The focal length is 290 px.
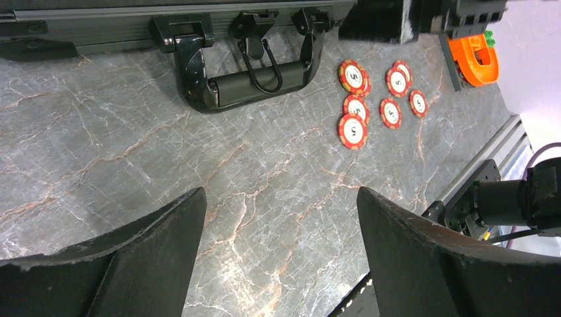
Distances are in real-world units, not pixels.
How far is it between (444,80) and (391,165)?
0.690ft

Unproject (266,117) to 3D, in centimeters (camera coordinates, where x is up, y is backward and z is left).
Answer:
(3.7, -25.7, 1.7)

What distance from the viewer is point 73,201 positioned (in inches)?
6.80

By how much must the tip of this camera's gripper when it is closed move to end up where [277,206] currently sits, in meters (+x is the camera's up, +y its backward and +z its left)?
(-0.022, -0.099, 0.005)

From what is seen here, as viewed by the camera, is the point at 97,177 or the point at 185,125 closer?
the point at 97,177

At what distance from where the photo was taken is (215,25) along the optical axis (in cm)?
20.7

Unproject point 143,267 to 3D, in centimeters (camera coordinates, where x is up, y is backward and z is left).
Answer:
(-3.1, -8.2, 4.1)

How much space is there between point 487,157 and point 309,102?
1.255ft

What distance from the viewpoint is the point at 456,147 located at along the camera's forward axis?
17.07 inches

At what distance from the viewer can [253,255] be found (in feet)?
0.753

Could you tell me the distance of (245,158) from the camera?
24.0 cm

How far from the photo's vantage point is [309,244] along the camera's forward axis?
10.23 inches

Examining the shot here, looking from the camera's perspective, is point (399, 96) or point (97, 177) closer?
point (97, 177)

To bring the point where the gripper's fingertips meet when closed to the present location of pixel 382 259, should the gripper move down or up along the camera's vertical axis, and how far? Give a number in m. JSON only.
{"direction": "down", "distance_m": 0.021}

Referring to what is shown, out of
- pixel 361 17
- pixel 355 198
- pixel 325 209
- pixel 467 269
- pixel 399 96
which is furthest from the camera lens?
pixel 399 96

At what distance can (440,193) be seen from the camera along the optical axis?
38.9 cm

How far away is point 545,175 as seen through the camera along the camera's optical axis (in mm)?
337

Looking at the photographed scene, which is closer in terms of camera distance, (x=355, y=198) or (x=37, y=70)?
(x=37, y=70)

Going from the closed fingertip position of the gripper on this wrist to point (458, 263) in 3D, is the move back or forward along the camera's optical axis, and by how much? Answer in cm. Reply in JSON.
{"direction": "back", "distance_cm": 8.6}

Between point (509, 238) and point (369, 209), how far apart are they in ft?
1.385

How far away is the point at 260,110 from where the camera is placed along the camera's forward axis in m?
0.255

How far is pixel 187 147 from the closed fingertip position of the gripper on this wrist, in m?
0.101

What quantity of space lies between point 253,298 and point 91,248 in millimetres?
175

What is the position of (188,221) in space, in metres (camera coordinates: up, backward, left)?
(-0.026, -0.120, 0.041)

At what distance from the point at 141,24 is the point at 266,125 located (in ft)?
0.399

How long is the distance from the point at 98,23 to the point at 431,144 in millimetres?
394

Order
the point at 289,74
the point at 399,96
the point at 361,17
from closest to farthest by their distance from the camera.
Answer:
the point at 361,17 → the point at 289,74 → the point at 399,96
